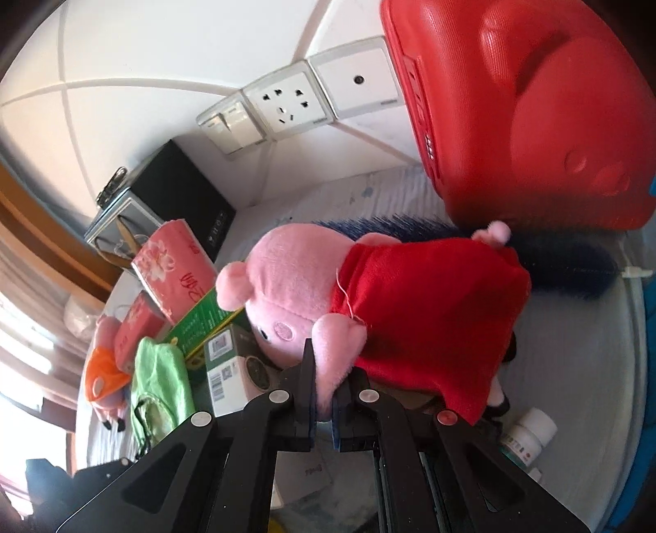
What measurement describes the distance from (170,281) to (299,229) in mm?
200

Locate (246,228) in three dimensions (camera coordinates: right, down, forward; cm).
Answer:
(-11.7, -7.8, 36.8)

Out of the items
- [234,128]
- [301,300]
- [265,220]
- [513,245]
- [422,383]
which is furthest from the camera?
[265,220]

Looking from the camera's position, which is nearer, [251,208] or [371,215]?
[371,215]

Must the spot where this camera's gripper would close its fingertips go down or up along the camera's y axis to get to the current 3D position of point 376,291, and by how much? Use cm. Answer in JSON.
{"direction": "up", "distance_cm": 3.1}

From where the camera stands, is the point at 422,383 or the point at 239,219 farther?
the point at 239,219

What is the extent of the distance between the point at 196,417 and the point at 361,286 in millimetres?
95

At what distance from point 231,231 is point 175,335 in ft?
0.661

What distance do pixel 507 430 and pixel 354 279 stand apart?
0.151 metres

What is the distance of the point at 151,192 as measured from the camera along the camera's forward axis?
10.09 inches

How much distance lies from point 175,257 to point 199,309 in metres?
0.072

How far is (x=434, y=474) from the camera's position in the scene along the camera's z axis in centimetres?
5.3

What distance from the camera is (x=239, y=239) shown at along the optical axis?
1.186 feet

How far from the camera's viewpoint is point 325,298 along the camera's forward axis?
5.38 inches

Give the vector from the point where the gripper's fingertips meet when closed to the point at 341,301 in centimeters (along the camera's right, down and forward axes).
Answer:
(0.9, -2.5, 0.3)

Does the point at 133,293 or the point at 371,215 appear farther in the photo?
the point at 133,293

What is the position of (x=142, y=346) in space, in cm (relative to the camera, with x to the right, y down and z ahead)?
(-22.2, 8.1, 24.4)

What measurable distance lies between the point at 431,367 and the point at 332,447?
122 millimetres

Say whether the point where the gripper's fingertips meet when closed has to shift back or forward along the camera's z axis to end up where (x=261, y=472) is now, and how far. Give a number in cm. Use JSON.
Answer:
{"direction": "back", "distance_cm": 8.2}

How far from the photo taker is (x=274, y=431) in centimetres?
6.7

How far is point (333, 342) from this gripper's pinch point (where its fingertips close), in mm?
31

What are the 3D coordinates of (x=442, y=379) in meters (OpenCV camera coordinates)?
(0.057, 0.047, 0.105)

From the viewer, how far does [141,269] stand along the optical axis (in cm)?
25.6

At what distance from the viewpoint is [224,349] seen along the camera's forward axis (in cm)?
17.4

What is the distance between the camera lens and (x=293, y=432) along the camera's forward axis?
0.222ft

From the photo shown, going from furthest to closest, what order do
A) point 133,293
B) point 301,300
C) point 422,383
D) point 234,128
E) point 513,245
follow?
point 133,293 → point 234,128 → point 513,245 → point 301,300 → point 422,383

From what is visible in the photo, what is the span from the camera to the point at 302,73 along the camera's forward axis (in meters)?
0.198
